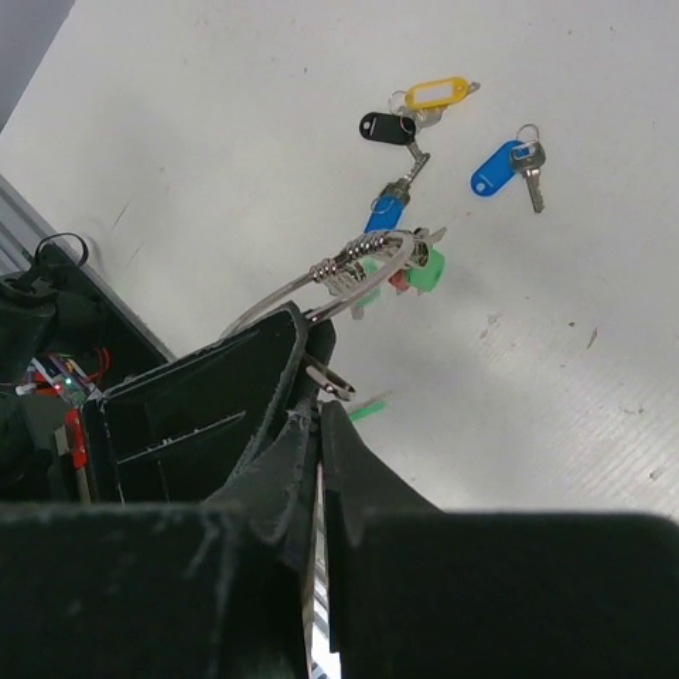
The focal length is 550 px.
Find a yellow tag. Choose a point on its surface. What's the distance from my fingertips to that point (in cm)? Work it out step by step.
Where the fingertips would meet: at (320, 408), depth ~ 14.9 cm
Yellow tag: at (439, 92), depth ~ 42.5 cm
Ahead = object depth - fingertip depth = 42.5 - 14.9 = 27.6 cm
Right of the fingertips ~ 8.9 cm
Down from the fingertips ~ -21.2 cm
Straight-line distance = sqrt(ahead**2 + right**2 + down**2) = sqrt(27.6**2 + 8.9**2 + (-21.2)**2) = 35.9 cm
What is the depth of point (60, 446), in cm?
18.9
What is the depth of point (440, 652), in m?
0.029
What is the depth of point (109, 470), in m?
0.184
